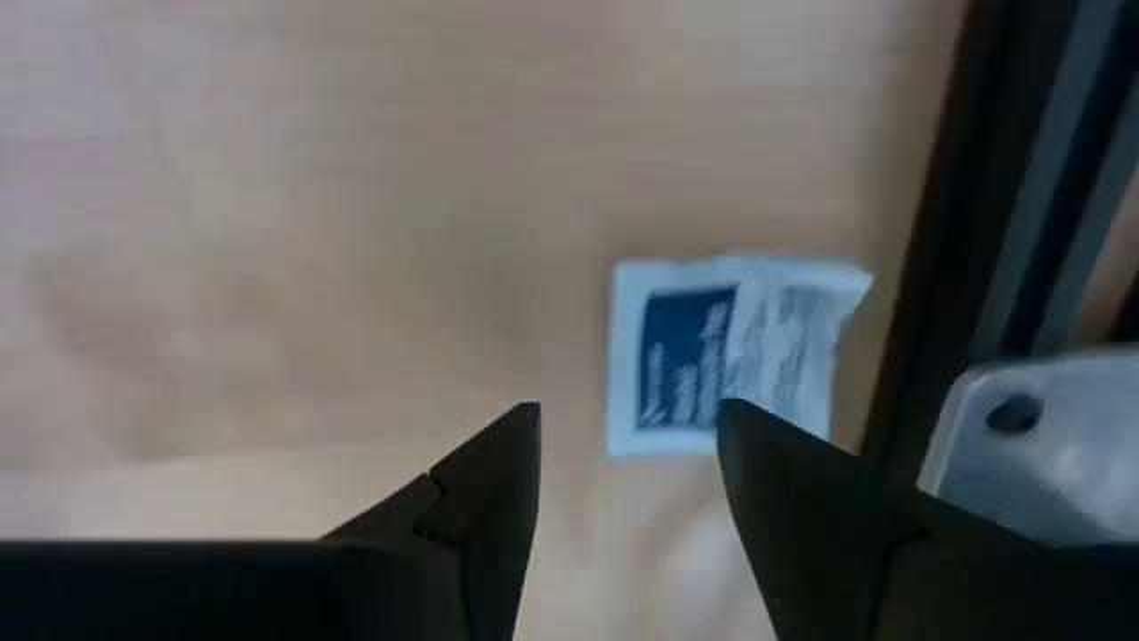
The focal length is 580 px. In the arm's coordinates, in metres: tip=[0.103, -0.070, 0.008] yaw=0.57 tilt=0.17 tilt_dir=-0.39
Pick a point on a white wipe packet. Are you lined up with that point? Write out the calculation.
White wipe packet: at (730, 321)
Spot straight below the gripper: (610, 365)
Error right in the image: about 0.026 m
Error up in the image: about 0.009 m
Image right, in the arm's axes = (cos(yaw), sin(yaw)) = (cos(0.57), sin(0.57)) = (0.842, 0.540)
Image up, in the arm's axes = (-sin(yaw), cos(yaw)) = (-0.540, 0.842)
Move = error right * image right + error up * image up = 0.026 * (0.842, 0.540) + 0.009 * (-0.540, 0.842) = (0.017, 0.022) m
New position = tip + move = (0.103, -0.070) + (0.017, 0.022) = (0.120, -0.048) m
Length of the move = sqrt(0.017^2 + 0.022^2) = 0.028 m
Lined up (within 0.02 m)? 0.028 >= 0.02, so no
